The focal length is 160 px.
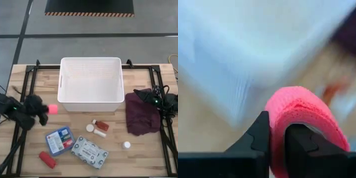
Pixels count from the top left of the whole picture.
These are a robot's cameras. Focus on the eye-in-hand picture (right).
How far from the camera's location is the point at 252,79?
182 mm

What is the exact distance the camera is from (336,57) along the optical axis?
1.804 ft

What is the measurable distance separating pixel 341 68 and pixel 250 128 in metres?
0.52

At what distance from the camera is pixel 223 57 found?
0.605 ft

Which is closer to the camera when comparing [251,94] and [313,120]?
[313,120]

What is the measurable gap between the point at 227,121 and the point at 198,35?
212mm

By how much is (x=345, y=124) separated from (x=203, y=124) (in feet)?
1.15

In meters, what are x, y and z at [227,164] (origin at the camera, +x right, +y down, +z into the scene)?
(-0.009, 0.016, 0.035)

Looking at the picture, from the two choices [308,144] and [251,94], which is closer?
[308,144]

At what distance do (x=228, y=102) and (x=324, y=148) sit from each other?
0.21m

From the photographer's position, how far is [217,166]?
3.5cm

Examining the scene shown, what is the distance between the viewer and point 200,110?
349 mm

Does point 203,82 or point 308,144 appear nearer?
point 308,144

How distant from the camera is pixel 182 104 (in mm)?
344

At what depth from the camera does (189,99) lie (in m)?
0.35

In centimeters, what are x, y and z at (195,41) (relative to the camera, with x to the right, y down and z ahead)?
(-8.7, -5.7, 19.3)

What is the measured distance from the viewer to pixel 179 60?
0.27m
